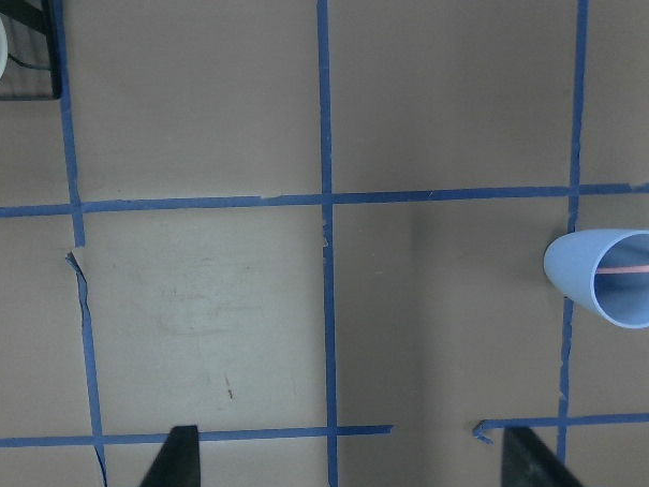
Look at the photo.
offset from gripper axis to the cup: 26.8 cm to the right, 0.4 cm up
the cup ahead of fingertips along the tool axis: 32.0 cm
